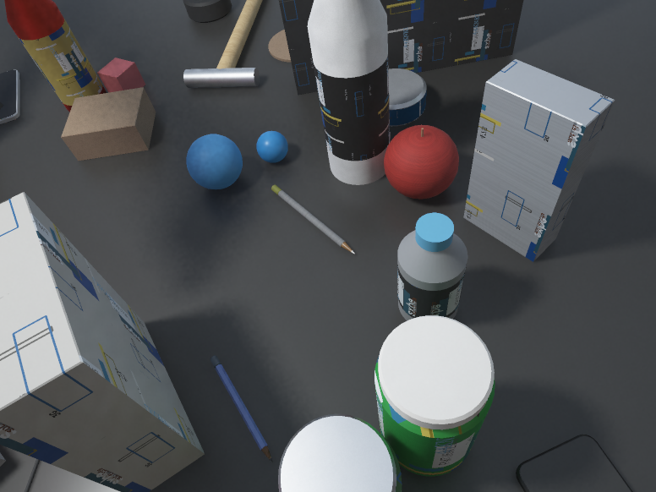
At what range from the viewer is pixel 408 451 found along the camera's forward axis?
341mm

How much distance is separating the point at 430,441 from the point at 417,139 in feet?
1.039

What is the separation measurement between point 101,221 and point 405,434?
0.466 metres

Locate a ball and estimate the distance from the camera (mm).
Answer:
(272, 146), 598 mm

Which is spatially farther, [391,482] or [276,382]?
[276,382]

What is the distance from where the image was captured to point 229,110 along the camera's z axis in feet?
2.313

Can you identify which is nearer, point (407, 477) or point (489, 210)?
point (407, 477)

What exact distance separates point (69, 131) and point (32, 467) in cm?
41.7

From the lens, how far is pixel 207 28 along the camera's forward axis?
850 millimetres

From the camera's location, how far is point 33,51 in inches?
26.12

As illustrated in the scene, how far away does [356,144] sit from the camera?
1.756 feet

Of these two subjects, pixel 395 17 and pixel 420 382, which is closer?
pixel 420 382

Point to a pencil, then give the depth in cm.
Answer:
[241, 407], 43.7 cm

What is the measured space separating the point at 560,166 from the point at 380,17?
0.208 m

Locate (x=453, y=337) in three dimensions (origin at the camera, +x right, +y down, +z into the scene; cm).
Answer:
(8.1, 5.9, 31.1)

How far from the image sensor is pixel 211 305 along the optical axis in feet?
1.679

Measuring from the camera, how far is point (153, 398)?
36.1cm

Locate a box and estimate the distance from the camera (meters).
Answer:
[531,155], 0.409 meters

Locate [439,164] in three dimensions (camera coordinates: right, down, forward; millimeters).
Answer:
(116, -85, 506)

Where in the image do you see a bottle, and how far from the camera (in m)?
[430,269], 0.395 m

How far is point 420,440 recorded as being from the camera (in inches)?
12.03
